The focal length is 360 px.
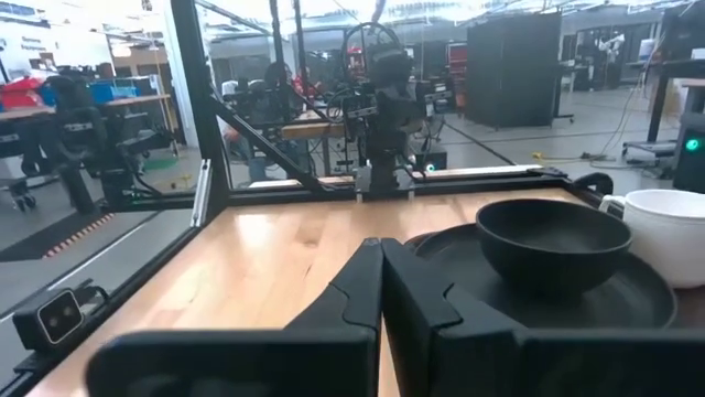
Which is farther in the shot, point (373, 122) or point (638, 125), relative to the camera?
point (638, 125)

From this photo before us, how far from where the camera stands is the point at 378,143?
0.719 metres

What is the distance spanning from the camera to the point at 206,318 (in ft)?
1.339

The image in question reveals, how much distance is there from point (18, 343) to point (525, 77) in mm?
5556

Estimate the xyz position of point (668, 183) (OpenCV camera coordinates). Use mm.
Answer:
(2683, -128, 2993)

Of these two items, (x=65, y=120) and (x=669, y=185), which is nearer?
(x=65, y=120)

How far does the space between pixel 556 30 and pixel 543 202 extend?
209.43 inches

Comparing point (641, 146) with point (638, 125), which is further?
point (638, 125)

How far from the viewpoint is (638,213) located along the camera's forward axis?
0.383 m

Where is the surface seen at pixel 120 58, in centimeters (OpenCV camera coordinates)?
(-290.3, -174.9, 441.9)

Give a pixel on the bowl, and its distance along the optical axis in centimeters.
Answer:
[549,237], 42.9 centimeters

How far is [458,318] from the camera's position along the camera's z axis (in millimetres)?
61

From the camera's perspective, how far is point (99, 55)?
4.195 m

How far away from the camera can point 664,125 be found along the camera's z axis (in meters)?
3.979

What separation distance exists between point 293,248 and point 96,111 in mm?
468

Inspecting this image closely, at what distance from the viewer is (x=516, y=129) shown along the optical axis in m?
5.122

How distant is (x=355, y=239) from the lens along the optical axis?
0.580m

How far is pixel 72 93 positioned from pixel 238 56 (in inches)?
124.24
